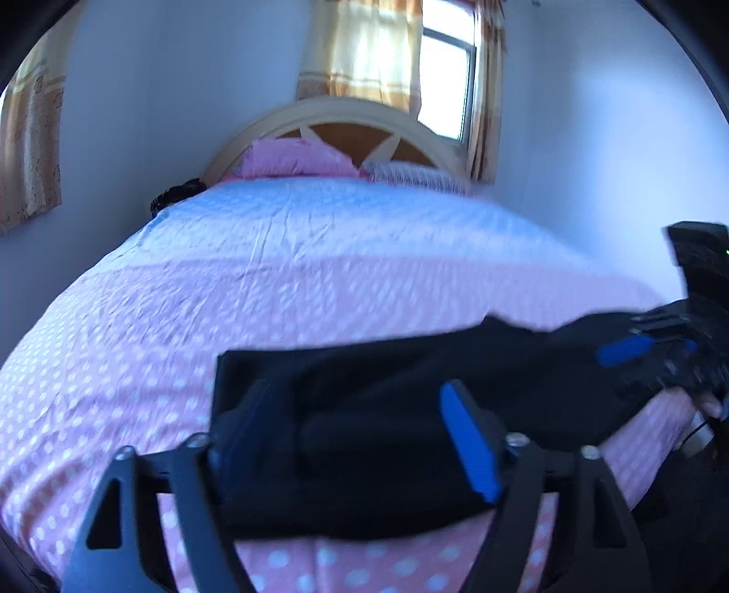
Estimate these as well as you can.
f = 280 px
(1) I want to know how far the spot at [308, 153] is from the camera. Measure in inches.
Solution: 50.1 in
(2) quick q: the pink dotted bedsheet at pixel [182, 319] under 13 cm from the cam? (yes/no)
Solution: No
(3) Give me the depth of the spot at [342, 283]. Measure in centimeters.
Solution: 34.6 cm
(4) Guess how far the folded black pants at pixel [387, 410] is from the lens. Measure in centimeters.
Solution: 17.1 cm
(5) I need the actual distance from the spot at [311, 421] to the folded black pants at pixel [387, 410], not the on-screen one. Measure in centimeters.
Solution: 4.9 cm
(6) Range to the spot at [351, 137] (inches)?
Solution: 63.3 in
